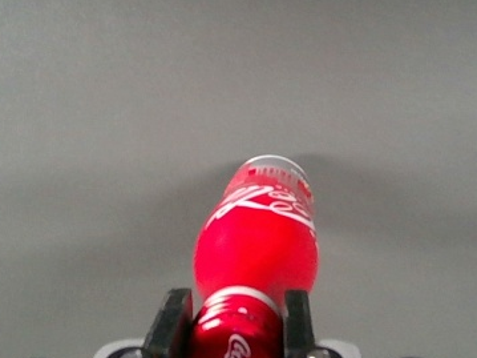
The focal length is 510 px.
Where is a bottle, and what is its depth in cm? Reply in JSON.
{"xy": [254, 248], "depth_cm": 17.9}
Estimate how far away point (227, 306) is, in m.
0.144
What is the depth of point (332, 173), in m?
0.322
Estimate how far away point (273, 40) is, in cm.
31.4
